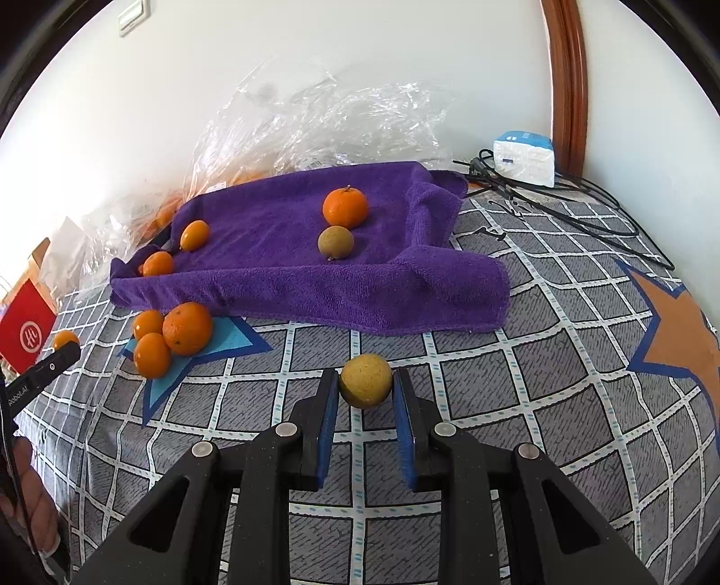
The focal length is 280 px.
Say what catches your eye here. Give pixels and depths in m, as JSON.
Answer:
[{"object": "small yellow-brown fruit", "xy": [366, 380], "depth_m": 0.107}, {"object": "purple towel", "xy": [293, 279], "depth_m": 0.163}, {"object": "white charger box", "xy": [524, 158], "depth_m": 0.286}]

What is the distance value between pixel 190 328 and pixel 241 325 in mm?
40

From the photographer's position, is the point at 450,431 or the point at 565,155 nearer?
the point at 450,431

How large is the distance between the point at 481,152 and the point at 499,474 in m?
0.50

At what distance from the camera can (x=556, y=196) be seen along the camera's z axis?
0.27 m

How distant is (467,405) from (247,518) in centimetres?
11.1

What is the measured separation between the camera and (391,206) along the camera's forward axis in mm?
272

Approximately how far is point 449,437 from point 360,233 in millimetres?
200

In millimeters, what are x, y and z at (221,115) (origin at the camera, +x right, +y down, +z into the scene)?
(-224, -297, 313)

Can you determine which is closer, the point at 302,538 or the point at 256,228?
the point at 302,538

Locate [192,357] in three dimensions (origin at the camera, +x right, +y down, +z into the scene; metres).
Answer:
(-0.127, 0.038, 0.173)

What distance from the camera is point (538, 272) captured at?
171 millimetres

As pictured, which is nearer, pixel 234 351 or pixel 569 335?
pixel 569 335

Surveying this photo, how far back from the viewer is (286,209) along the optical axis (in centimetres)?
31.1

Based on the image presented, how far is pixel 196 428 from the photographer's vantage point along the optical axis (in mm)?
130

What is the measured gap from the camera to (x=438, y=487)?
0.207 ft

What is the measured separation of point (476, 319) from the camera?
150mm

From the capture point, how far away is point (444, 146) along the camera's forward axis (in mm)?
346
